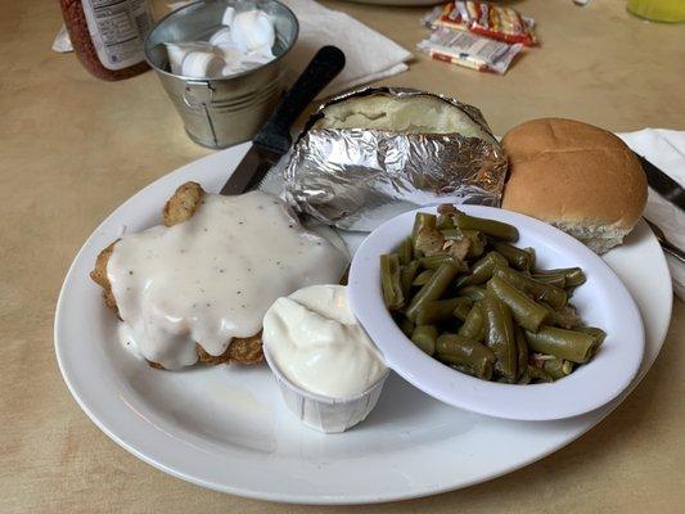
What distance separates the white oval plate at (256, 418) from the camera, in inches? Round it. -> about 19 inches
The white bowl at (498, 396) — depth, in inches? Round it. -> about 17 inches
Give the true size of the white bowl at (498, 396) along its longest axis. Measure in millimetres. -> about 133 millimetres
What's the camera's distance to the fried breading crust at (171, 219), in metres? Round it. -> about 0.51 metres
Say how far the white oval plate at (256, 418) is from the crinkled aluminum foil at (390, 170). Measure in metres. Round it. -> about 0.14 metres
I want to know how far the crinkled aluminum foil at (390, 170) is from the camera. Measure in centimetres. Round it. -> about 52 centimetres
